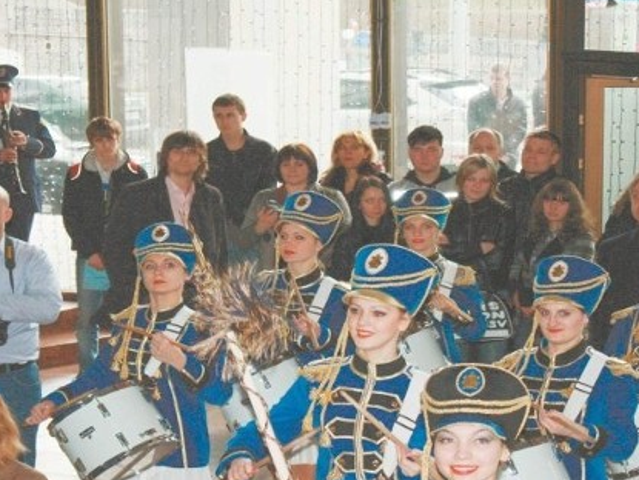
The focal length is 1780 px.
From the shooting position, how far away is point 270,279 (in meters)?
7.03

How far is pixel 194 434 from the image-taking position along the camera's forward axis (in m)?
6.25

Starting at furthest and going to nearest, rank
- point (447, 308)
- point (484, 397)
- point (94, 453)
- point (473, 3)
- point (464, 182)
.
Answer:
1. point (473, 3)
2. point (464, 182)
3. point (447, 308)
4. point (94, 453)
5. point (484, 397)

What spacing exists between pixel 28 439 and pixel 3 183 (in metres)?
4.54

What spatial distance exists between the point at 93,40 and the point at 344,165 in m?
2.96

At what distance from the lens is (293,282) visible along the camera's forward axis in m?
7.60

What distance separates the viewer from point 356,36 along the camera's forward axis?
38.4ft

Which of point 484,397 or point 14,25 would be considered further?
point 14,25

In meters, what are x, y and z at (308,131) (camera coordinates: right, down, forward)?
(-0.07, -0.72, 11.84)

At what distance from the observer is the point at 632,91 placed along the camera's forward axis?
990 centimetres

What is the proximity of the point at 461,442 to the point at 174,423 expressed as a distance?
2170 millimetres

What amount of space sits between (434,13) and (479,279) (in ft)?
8.58

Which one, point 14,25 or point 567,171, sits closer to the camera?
point 567,171

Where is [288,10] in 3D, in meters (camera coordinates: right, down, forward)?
(-0.20, -1.52, 11.82)

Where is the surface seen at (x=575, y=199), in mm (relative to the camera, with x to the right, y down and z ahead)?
(1279, -204, 8942)

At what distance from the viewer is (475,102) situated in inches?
447

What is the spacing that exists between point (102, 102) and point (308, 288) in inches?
203

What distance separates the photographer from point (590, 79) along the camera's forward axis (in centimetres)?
1001

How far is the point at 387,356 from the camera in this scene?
5.46m

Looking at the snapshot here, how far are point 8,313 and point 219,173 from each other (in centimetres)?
393

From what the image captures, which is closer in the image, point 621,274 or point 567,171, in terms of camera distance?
point 621,274

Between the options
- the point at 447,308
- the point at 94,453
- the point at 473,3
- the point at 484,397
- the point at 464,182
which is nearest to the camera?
the point at 484,397

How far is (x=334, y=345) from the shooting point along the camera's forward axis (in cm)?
699
